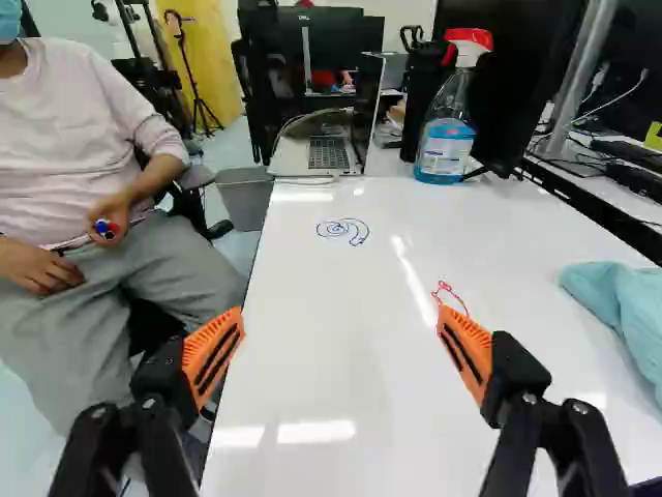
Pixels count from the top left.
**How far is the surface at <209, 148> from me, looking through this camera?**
Somewhere near 304.8 centimetres.

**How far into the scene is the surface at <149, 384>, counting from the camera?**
Roughly 10.3 centimetres from the viewpoint.

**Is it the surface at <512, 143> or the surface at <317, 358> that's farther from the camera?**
The surface at <512, 143> is more distant.

